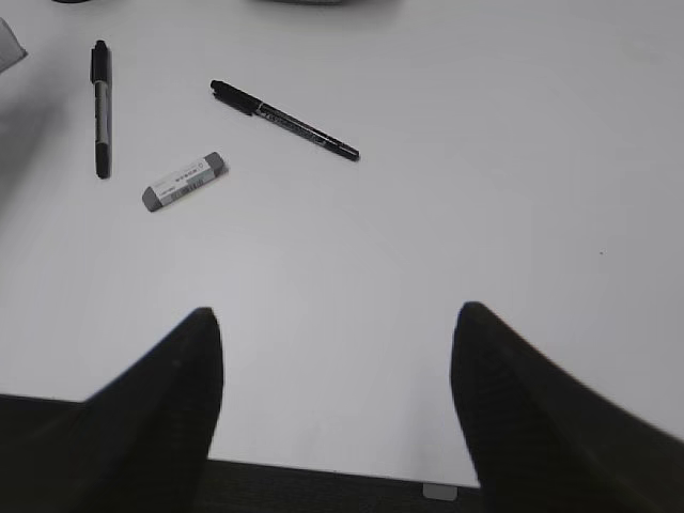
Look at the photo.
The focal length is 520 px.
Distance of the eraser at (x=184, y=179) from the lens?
38.6cm
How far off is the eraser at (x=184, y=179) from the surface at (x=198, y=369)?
30.6cm
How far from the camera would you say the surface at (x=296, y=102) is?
43.2cm
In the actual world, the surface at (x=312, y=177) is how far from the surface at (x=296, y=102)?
7.6cm
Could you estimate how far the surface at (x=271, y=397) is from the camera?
32.5cm
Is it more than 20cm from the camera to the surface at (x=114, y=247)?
yes
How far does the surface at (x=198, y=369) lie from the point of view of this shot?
10.1cm
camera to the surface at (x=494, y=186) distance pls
39.3cm
